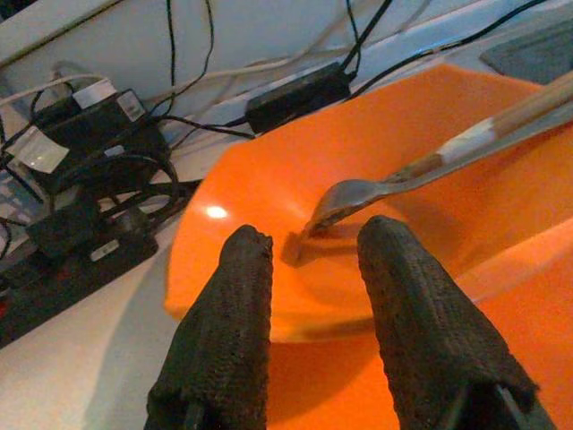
Operator: How far away from the viewer does the surface at (183, 72) sit?
Robot: 48.1 cm
Operator: Give me the depth of the surface at (527, 51).
Robot: 34.8 cm
Operator: Distance, the surface at (183, 72) to the surface at (527, 51)?
Robot: 39.5 cm
Operator: Is the camera closer to the surface at (13, 182) than to the surface at (316, 198)?
Robot: nope
